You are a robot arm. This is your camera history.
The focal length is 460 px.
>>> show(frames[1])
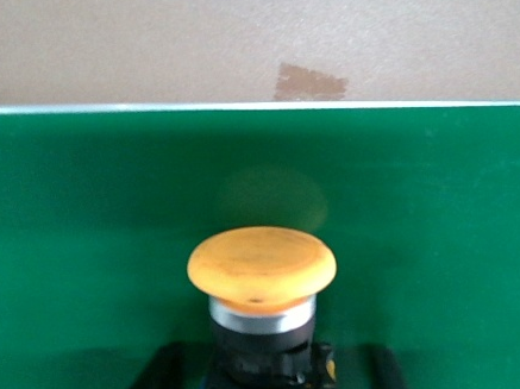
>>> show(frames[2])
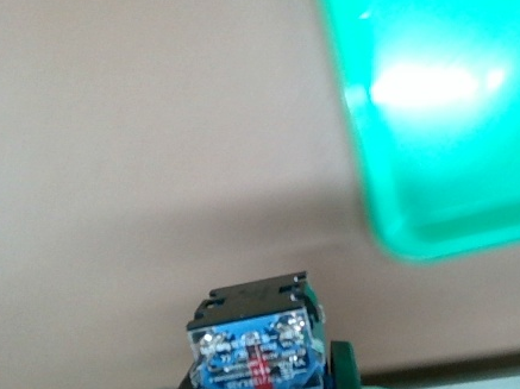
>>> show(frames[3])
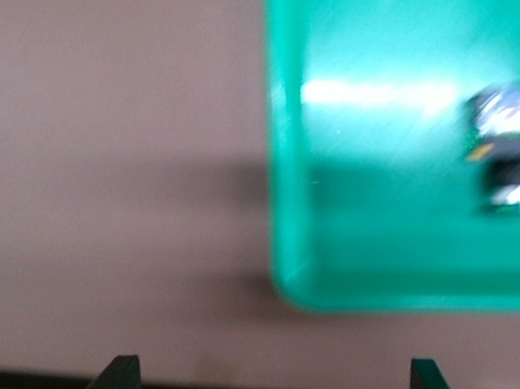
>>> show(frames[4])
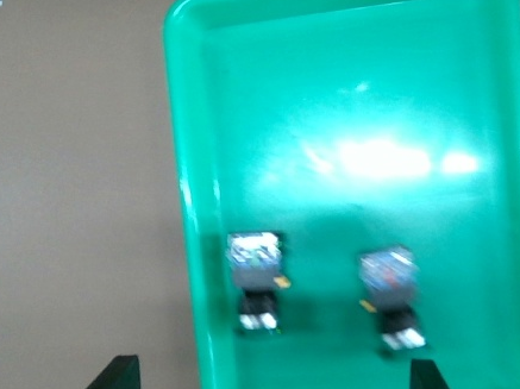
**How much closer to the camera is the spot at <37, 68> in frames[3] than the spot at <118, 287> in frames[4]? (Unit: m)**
0.049

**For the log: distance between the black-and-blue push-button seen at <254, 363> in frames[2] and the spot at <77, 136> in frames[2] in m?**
0.245

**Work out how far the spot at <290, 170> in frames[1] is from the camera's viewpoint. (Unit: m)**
0.133

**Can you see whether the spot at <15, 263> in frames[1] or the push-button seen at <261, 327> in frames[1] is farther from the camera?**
spot at <15, 263> in frames[1]

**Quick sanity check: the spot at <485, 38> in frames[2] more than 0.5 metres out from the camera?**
No.

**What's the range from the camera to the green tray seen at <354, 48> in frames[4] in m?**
0.340

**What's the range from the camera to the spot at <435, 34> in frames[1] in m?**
0.187

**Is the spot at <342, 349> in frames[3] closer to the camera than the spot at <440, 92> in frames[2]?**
No.

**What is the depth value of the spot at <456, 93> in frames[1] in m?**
0.191

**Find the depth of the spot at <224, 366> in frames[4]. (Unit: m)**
0.349

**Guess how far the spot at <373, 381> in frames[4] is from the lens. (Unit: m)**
0.339

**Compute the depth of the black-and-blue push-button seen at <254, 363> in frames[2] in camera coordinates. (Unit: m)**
0.120

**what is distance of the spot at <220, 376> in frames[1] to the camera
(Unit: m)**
0.129

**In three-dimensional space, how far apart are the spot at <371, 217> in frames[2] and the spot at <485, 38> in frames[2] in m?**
0.128

